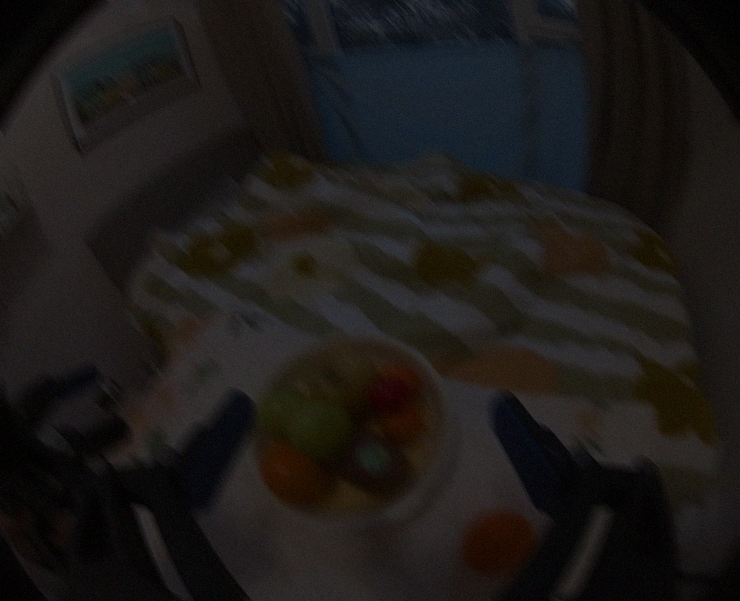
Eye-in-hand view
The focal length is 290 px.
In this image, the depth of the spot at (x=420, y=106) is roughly 1047 mm.
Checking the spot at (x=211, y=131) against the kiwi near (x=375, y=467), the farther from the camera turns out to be the spot at (x=211, y=131).
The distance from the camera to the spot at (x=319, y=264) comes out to 742 mm.
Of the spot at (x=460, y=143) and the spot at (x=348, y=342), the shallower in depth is the spot at (x=348, y=342).
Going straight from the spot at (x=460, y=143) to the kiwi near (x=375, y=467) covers 1354 mm.
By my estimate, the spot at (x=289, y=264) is 765 mm from the camera.
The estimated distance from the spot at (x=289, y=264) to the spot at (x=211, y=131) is 1153 mm.
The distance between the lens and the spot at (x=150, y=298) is 835 mm.
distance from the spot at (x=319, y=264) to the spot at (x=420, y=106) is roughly 968 mm
